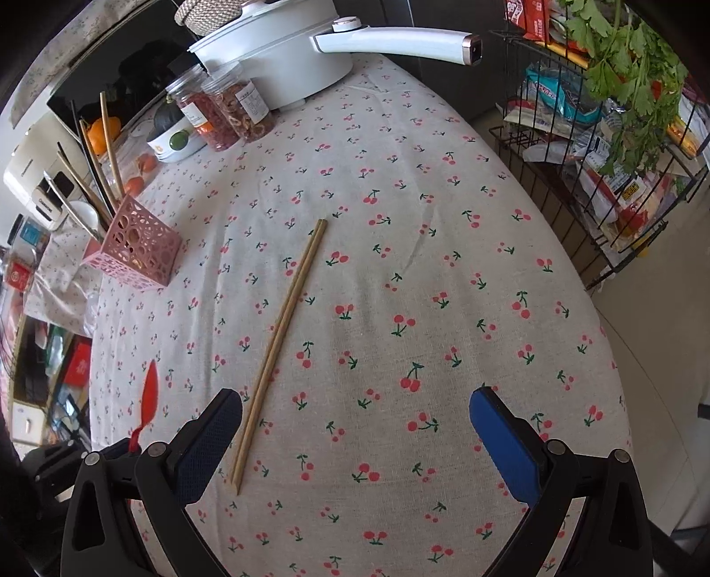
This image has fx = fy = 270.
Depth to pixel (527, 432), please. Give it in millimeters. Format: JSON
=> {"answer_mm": 71}
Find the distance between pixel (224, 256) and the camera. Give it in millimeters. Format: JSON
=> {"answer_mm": 243}
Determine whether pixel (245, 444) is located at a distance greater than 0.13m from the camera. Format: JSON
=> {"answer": true}
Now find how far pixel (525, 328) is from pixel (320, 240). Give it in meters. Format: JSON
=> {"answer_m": 0.168}
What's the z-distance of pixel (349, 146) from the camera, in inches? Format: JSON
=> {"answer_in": 10.0}
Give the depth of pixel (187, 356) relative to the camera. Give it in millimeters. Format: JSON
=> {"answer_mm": 214}
